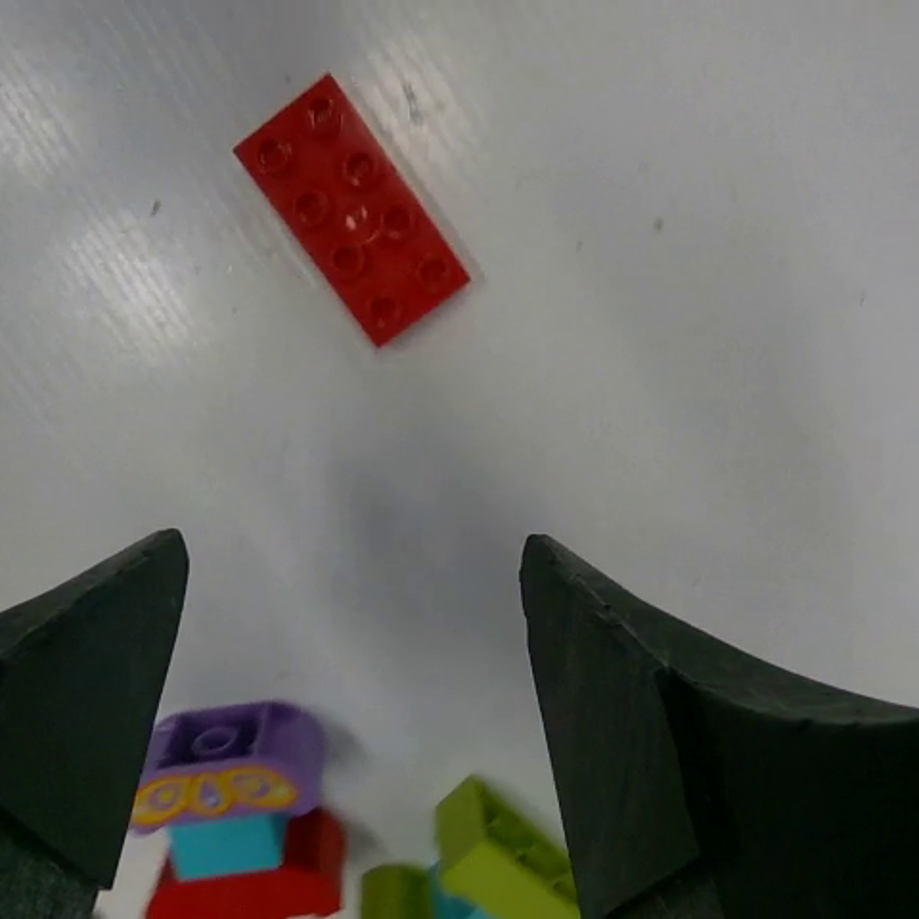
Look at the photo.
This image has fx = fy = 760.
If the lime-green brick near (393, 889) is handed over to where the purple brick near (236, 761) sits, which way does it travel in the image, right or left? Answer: Left.
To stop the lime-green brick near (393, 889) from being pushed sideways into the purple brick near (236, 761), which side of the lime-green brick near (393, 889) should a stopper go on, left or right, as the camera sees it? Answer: Left.
